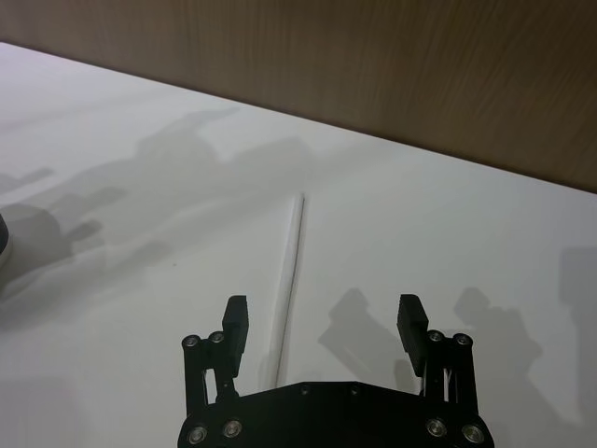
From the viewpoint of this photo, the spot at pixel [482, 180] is 36.5 cm away.
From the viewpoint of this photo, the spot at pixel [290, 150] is 36.7 cm away.
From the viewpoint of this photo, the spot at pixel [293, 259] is 28.1 cm away.
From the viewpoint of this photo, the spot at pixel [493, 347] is 25.0 cm away.
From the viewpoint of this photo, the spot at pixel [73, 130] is 35.7 cm away.
